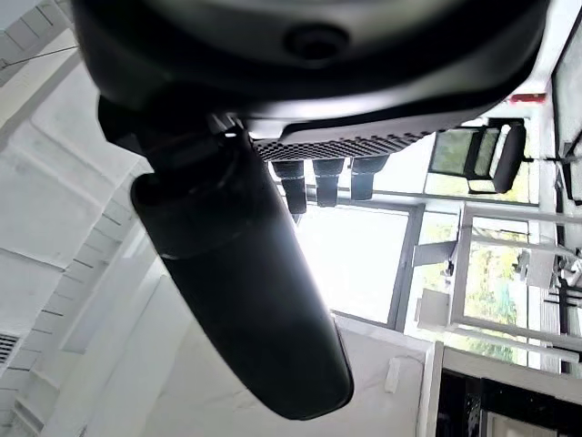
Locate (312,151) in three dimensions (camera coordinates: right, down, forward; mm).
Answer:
(7, -24, 86)

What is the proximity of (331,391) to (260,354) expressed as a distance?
0.025 meters

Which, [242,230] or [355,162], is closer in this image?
[242,230]

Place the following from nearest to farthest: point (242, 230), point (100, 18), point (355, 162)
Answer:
point (100, 18) → point (242, 230) → point (355, 162)

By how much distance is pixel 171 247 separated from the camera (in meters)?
0.060

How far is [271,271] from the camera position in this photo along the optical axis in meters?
0.065

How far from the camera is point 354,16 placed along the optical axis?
0.039 meters

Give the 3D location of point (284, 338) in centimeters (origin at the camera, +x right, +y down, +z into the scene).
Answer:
(-0.2, 2.8, 7.1)

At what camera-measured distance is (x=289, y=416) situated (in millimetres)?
81

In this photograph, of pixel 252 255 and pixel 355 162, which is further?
pixel 355 162

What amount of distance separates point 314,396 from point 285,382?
0.010 meters

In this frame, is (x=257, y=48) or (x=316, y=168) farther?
(x=316, y=168)

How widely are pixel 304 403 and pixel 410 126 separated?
0.255 feet

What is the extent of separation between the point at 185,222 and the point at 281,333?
0.120 feet

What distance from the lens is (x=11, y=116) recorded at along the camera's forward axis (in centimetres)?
146.4

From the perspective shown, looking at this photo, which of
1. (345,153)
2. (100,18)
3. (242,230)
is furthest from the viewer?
(345,153)

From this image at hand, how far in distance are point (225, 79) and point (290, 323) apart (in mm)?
56

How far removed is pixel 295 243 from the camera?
0.225 feet

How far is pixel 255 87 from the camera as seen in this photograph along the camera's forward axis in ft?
0.153

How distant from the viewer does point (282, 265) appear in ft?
0.214

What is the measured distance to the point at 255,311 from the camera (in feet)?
0.221

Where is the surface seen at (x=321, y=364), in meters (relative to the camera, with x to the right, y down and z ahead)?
(0.008, 0.038, 0.076)
